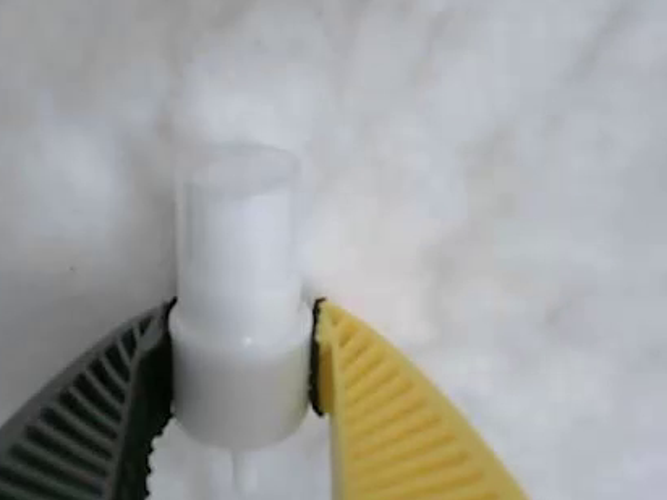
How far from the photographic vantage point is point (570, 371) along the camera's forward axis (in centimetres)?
13.4

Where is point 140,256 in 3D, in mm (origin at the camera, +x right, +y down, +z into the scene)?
(-31, 1, 117)

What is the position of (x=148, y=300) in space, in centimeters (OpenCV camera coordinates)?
(-3.1, 0.8, 12.1)

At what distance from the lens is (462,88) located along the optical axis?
0.109m

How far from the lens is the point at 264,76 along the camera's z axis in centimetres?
10.6

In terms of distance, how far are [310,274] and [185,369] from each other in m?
0.026

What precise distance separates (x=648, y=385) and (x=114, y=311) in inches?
3.73

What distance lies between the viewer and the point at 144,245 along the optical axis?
0.116 meters

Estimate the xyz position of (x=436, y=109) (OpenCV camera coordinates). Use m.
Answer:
(0.015, -0.021, 0.110)

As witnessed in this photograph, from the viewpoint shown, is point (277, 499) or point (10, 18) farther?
point (277, 499)

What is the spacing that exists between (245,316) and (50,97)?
0.043 meters

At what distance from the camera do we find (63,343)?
0.404ft

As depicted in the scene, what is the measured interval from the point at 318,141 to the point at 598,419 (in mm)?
75

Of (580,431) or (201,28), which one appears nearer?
(201,28)

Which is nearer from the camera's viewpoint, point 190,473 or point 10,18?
point 10,18

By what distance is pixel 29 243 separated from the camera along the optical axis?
0.373ft

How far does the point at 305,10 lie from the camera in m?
0.102

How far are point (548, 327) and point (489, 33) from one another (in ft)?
0.171

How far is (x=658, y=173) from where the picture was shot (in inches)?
4.68

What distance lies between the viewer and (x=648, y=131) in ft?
0.379
